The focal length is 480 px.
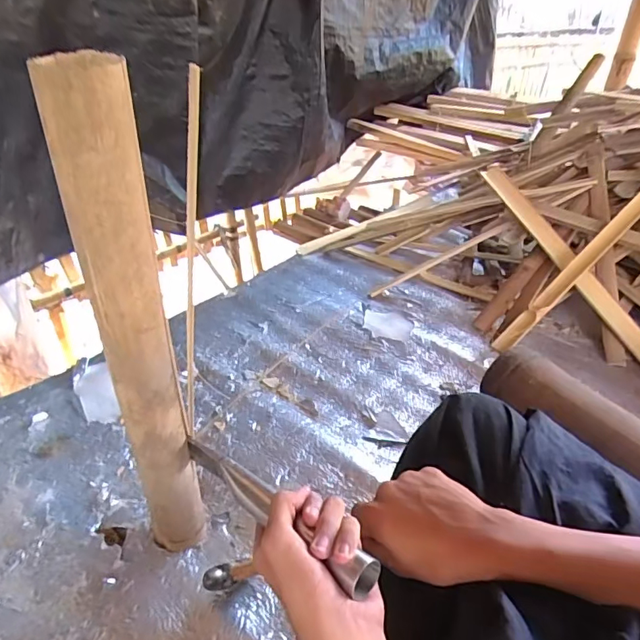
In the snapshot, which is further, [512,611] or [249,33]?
[249,33]

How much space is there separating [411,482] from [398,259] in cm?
79.3

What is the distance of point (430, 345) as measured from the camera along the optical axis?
89.0 centimetres

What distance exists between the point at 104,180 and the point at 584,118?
3.936 ft

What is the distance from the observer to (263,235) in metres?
1.913

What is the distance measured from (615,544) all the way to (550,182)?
0.972m

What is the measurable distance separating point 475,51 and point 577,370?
1.721 metres

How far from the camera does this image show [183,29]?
1045 millimetres

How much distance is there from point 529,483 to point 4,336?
1.223 metres

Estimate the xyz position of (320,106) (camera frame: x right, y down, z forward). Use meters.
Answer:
(0.003, -0.656, 1.485)

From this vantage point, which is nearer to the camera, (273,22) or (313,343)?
(313,343)

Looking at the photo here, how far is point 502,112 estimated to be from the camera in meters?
1.760

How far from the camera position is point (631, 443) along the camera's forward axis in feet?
1.948

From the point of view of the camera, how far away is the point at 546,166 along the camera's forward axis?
114.7cm

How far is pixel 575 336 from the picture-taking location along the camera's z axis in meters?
0.929

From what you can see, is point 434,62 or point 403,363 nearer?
point 403,363

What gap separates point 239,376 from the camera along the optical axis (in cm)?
83.1

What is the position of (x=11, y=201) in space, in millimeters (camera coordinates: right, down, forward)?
(-664, -254, 1038)

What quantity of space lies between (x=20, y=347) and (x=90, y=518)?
0.792 meters

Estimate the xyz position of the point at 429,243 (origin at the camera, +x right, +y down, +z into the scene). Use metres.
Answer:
(0.275, -0.192, 1.210)

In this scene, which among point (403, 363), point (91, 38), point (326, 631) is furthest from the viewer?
point (91, 38)

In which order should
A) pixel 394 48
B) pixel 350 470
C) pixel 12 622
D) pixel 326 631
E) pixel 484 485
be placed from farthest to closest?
pixel 394 48 > pixel 350 470 > pixel 12 622 > pixel 484 485 > pixel 326 631

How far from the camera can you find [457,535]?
15.36 inches
